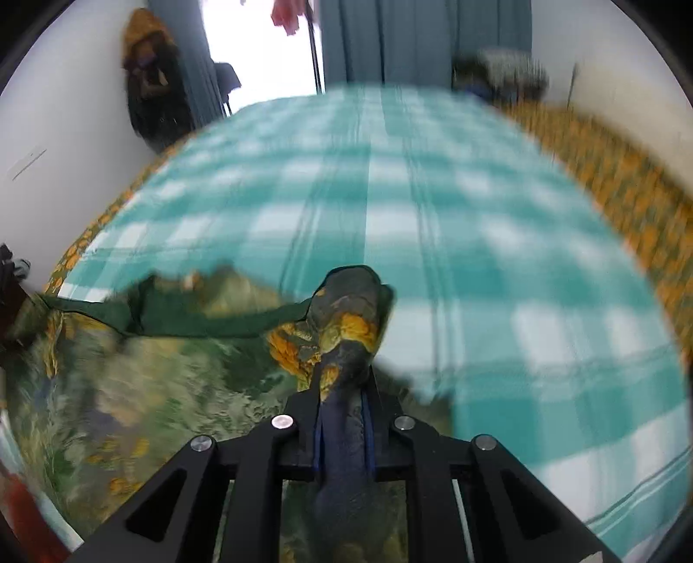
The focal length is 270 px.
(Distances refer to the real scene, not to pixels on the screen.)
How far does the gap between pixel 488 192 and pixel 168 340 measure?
0.538 metres

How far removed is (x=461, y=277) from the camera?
28.8 cm

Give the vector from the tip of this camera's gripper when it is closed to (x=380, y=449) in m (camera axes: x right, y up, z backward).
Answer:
(0.010, -0.007, 0.061)

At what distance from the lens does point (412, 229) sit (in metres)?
0.345

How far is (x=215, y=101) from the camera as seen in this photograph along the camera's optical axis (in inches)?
71.39

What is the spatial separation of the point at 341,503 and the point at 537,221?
48.4 cm

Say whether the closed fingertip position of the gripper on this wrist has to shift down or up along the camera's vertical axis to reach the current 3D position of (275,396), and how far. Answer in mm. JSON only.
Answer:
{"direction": "down", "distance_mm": 41}

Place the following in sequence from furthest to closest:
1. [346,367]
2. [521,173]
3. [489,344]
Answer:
1. [521,173]
2. [489,344]
3. [346,367]

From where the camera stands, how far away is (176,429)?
18.2 cm

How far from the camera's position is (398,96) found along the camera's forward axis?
953mm

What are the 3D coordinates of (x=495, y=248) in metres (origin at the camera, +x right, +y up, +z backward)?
(0.205, 0.069, -0.315)

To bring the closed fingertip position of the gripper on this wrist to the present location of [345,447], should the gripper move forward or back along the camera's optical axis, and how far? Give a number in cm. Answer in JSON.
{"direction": "back", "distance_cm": 5.4}

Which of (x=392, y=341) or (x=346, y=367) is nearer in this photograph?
(x=346, y=367)

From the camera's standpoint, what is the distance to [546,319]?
241 mm

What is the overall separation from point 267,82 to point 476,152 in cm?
295.5

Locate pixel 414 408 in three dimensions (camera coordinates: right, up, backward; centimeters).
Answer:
(5.9, -9.1, -20.4)

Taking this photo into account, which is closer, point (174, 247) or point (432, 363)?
point (432, 363)

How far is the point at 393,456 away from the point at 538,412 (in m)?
0.208

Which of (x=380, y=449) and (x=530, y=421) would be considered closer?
(x=380, y=449)

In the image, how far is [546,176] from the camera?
1.525ft

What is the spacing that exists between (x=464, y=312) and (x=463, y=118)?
88.5 centimetres

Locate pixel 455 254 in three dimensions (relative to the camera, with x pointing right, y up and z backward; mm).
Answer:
(141, 55, -311)

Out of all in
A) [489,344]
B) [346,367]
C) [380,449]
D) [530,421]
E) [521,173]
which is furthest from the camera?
[521,173]

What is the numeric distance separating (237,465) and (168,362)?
217mm

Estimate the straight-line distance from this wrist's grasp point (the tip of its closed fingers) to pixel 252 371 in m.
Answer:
0.118

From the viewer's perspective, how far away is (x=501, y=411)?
0.617 feet

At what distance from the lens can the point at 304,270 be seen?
309 millimetres
